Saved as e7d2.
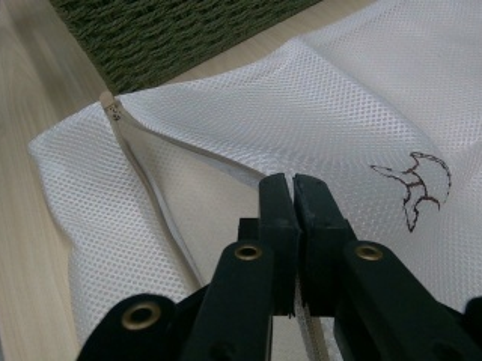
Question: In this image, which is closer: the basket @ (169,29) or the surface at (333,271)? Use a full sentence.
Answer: For the basket @ (169,29) versus the surface at (333,271), closer to the camera is the surface at (333,271).

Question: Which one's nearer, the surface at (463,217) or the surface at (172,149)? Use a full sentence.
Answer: From the camera's viewpoint, the closer of the surface at (463,217) and the surface at (172,149) is the surface at (463,217).

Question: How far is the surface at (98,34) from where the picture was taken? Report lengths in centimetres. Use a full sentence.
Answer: Looking through the camera, the surface at (98,34) is about 25.9 centimetres away.

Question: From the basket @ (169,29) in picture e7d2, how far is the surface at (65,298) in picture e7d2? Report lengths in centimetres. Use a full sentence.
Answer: Between the basket @ (169,29) in picture e7d2 and the surface at (65,298) in picture e7d2, the distance is 22.9 centimetres.

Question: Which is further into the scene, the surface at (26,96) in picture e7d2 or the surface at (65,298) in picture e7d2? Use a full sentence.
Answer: As for the surface at (26,96) in picture e7d2 and the surface at (65,298) in picture e7d2, the farther away is the surface at (26,96) in picture e7d2.

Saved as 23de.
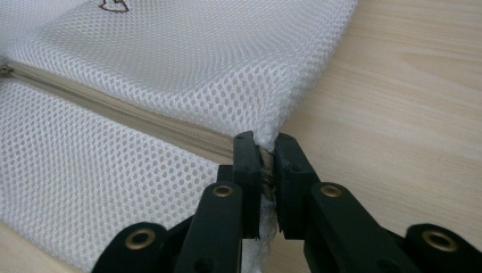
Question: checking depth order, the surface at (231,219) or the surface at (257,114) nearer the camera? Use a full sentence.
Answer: Comparing the surface at (231,219) and the surface at (257,114), the smaller distance from the camera belongs to the surface at (231,219).

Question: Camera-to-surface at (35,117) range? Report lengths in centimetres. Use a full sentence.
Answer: Relative to the camera, the surface at (35,117) sits at a depth of 16.6 centimetres.

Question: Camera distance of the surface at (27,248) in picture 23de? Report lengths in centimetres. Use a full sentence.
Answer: Seen from the camera, the surface at (27,248) in picture 23de lies at a depth of 16.6 centimetres.

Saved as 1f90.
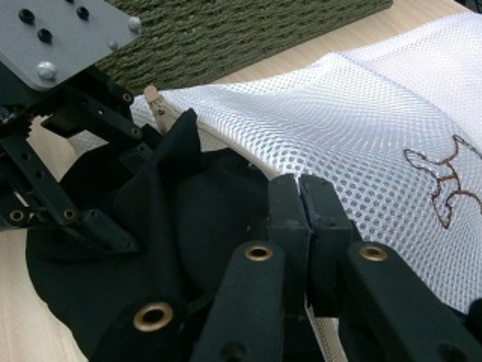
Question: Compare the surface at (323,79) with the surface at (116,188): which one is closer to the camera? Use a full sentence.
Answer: Of the surface at (323,79) and the surface at (116,188), the camera is closer to the surface at (116,188).

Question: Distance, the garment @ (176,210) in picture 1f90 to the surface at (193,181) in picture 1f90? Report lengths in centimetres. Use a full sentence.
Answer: In the real scene, the garment @ (176,210) in picture 1f90 and the surface at (193,181) in picture 1f90 are separated by 2.2 centimetres, point to point.

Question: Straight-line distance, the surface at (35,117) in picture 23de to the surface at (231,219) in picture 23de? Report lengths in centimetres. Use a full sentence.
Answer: The surface at (35,117) in picture 23de and the surface at (231,219) in picture 23de are 17.6 centimetres apart.

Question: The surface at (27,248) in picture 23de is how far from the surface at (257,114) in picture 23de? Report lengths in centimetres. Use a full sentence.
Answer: The surface at (27,248) in picture 23de lies at a distance from the surface at (257,114) in picture 23de of about 18.2 centimetres.

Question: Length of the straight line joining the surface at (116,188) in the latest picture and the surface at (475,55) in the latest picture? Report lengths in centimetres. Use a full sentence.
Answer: The surface at (475,55) in the latest picture lies at a distance from the surface at (116,188) in the latest picture of about 35.5 centimetres.

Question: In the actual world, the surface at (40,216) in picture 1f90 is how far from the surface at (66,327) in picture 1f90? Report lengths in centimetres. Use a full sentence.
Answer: The actual distance between the surface at (40,216) in picture 1f90 and the surface at (66,327) in picture 1f90 is close to 9.7 centimetres.

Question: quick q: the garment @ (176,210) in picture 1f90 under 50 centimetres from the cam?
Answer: Yes.

